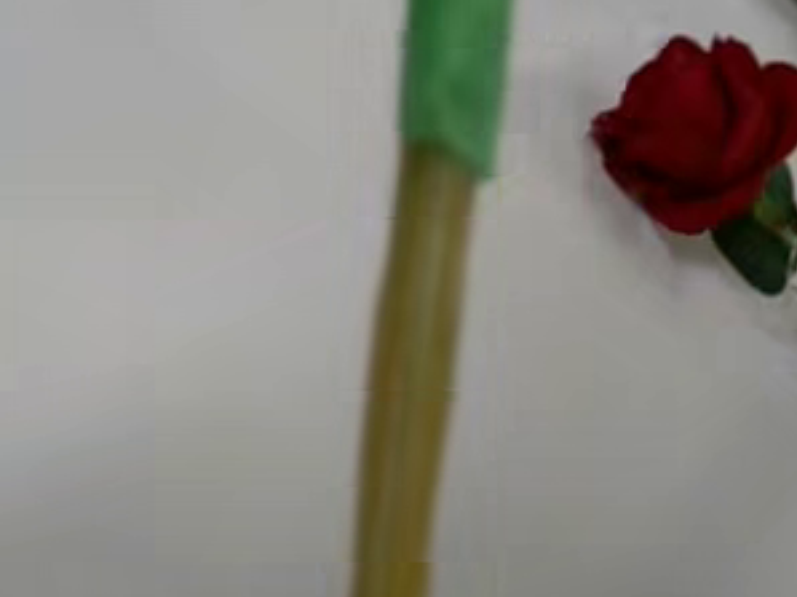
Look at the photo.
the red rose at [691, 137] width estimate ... 7.5 cm
